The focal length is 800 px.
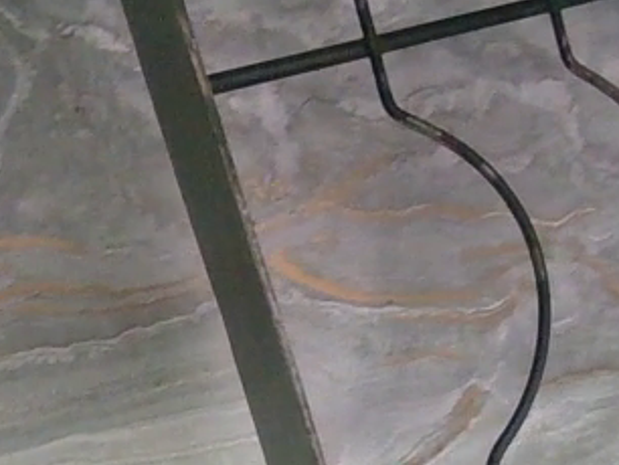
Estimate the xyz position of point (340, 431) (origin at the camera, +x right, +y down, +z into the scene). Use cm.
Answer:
(0.6, 3.9, 15.2)

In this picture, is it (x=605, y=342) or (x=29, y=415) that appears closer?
(x=29, y=415)

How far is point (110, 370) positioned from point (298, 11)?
75mm

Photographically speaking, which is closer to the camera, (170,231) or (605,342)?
(170,231)

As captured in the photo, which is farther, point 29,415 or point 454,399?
point 454,399

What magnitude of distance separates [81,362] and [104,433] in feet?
0.043

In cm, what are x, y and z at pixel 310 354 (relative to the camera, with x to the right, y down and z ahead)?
(0.0, 2.4, 15.2)

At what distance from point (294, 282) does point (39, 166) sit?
0.160 feet

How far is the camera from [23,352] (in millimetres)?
138

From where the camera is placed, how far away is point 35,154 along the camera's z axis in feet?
0.466

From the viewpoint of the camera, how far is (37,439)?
5.42 inches

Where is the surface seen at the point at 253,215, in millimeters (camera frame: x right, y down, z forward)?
(-10, -3, 151)

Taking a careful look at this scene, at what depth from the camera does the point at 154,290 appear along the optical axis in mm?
145

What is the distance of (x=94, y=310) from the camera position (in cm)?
14.2

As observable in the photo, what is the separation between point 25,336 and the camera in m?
0.139

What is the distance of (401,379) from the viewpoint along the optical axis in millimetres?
156

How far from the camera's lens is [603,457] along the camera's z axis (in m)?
0.168

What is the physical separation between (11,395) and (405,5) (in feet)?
0.342

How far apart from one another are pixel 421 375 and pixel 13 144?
0.281ft

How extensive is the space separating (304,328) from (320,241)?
17 millimetres

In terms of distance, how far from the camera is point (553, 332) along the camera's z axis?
0.167m
